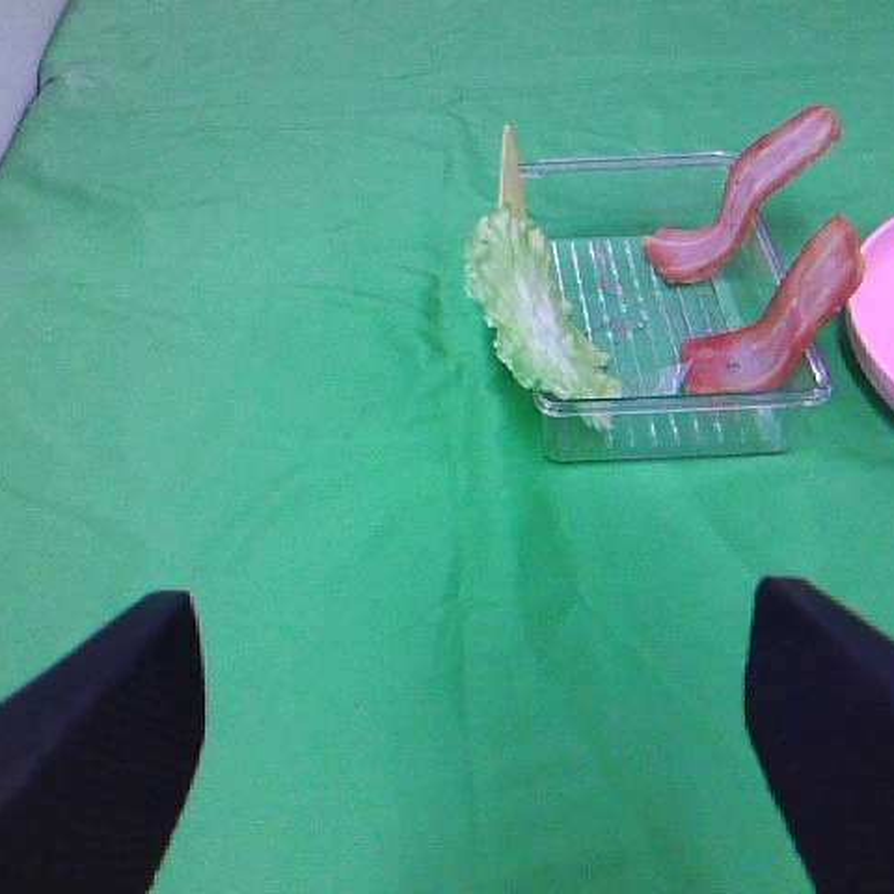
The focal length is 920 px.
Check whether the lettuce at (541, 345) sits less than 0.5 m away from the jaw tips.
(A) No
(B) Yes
(B)
